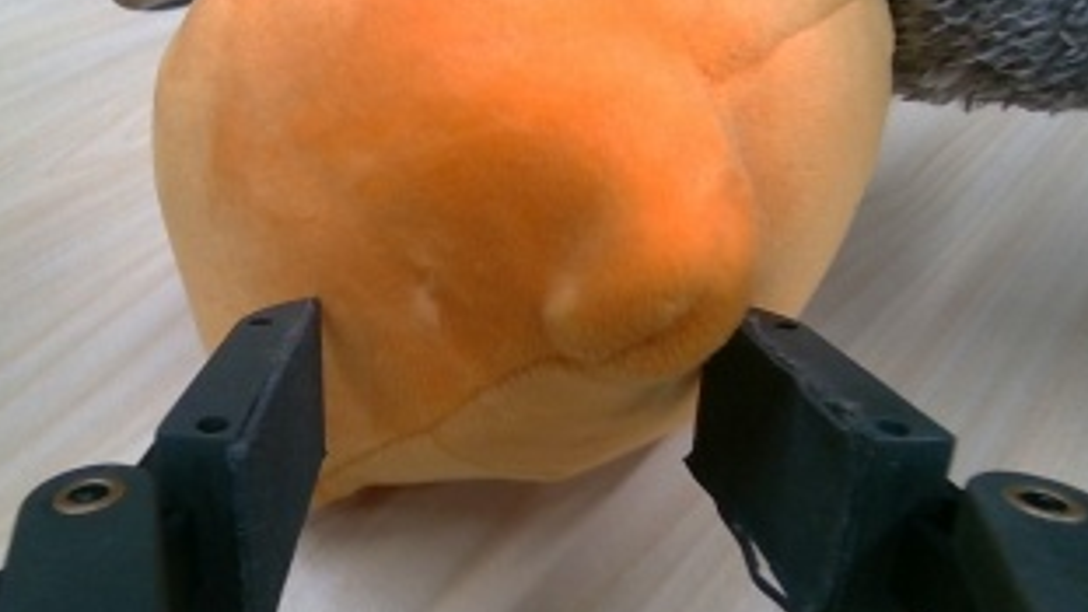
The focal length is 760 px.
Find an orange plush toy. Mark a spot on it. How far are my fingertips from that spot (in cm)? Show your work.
Where the fingertips would meet: at (512, 372), depth ≈ 11.4 cm
Orange plush toy: at (495, 166), depth ≈ 9.7 cm
Ahead = object depth − fingertip depth = 9.7 − 11.4 = -1.7 cm
Right of the fingertips ≈ -0.4 cm
Down from the fingertips ≈ -2.7 cm
Distance = √(ahead² + right² + down²) = √((-1.7)² + (-0.4)² + (-2.7)²) = 3.2 cm
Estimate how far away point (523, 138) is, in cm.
9.5
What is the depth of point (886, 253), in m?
0.195
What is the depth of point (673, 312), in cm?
9.0
